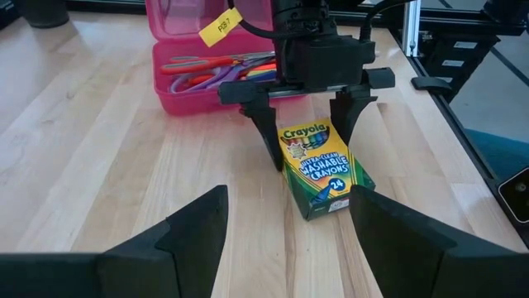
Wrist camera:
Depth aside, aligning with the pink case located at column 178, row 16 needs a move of 15.2 centimetres left and 11.2 centimetres up.
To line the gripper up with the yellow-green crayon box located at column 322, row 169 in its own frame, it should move 4.6 centimetres right and 5.3 centimetres down.
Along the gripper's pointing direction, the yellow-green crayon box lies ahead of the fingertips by 15.0 centimetres.
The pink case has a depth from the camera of 42.5 centimetres.
